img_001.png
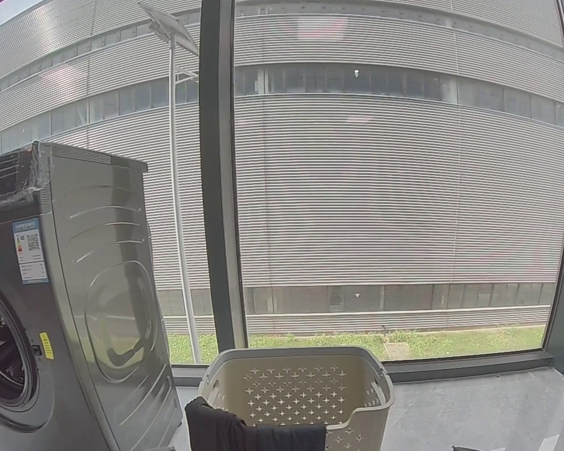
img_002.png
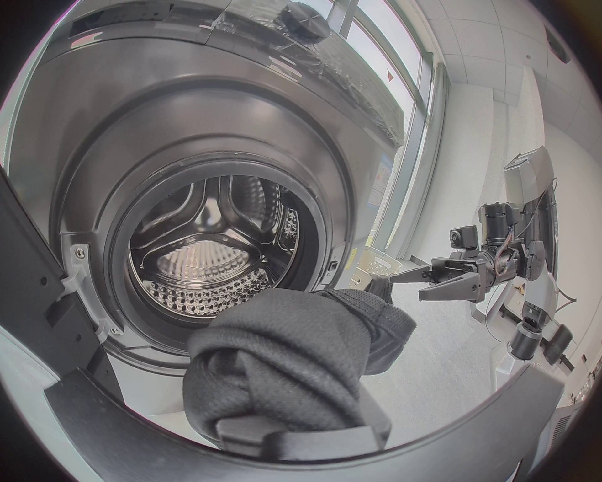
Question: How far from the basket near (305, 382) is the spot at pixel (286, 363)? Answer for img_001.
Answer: 2.9 in

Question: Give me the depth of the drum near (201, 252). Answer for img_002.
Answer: 17.4 in

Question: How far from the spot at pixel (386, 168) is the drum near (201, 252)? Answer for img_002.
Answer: 20.7 in

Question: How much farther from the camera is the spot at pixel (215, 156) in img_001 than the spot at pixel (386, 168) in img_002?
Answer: 24.7 in

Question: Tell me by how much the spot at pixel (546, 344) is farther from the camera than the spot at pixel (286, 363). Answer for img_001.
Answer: 13.6 in

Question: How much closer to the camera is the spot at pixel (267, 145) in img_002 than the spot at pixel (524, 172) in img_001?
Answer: 33.2 in

